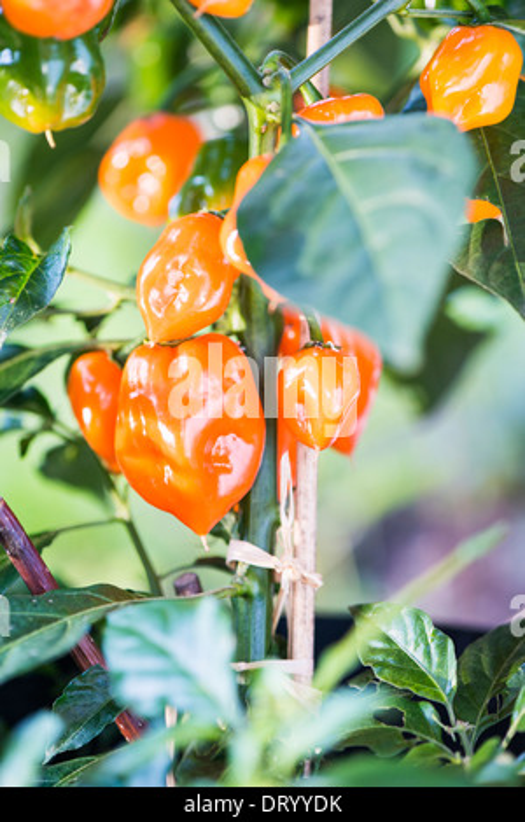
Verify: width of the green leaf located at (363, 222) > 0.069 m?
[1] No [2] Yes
1

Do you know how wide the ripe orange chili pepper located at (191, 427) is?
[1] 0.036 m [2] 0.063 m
1

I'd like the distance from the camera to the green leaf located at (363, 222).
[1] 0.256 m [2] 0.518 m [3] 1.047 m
1

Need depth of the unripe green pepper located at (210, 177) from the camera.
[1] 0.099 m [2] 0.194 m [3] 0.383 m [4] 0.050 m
3

